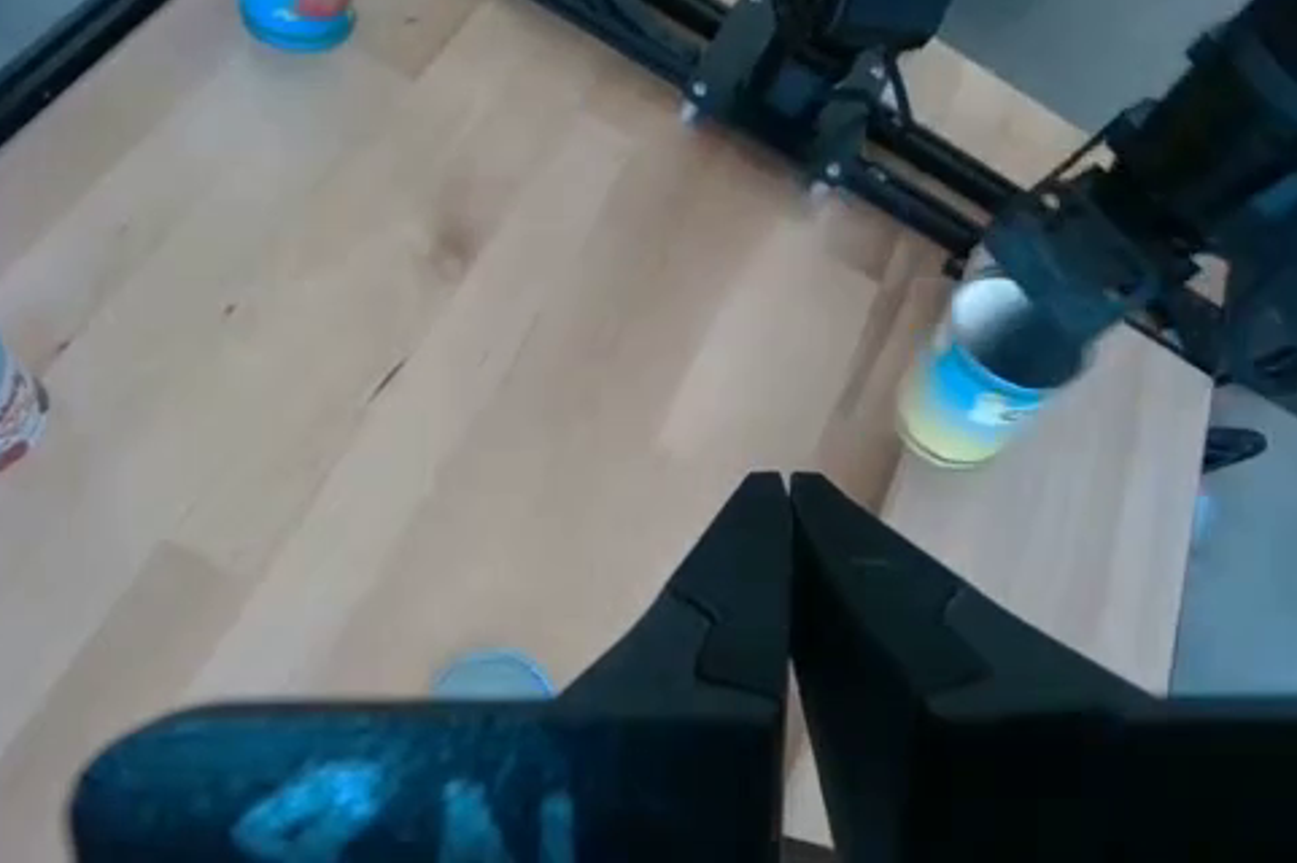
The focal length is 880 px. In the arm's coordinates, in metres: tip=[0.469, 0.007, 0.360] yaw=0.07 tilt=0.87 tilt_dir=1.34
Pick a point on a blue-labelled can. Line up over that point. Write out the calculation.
Blue-labelled can: pixel (1001, 360)
Where the gripper would land: (463, 725)
Gap right in the picture: about 0.204 m
Gap up in the picture: about 0.149 m
Picture right, in the arm's axes = (cos(yaw), sin(yaw)) = (cos(0.07), sin(0.07)) = (0.998, 0.070)
Picture up, in the arm's axes = (-sin(yaw), cos(yaw)) = (-0.070, 0.998)
Move = gap right * picture right + gap up * picture up = 0.204 * (0.998, 0.070) + 0.149 * (-0.070, 0.998) = (0.193, 0.163) m
Goal = tip + move = (0.469, 0.007) + (0.193, 0.163) = (0.662, 0.170) m
Distance to move = sqrt(0.193^2 + 0.163^2) = 0.253 m
Lined up before the move (within 0.02 m)? 0.253 >= 0.02, so no
